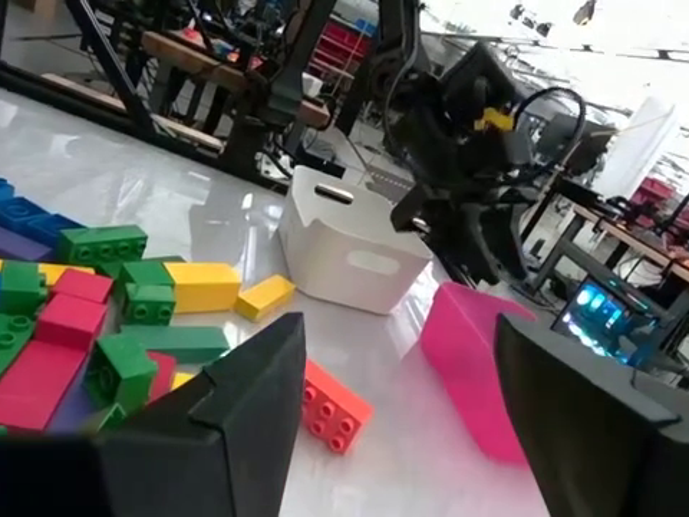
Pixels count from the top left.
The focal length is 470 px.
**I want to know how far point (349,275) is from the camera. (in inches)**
18.7

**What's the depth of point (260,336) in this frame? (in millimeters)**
91

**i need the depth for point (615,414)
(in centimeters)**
6.4

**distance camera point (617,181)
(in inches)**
156.8

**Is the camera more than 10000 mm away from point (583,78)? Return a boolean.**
False

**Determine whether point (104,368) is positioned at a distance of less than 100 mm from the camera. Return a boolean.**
False

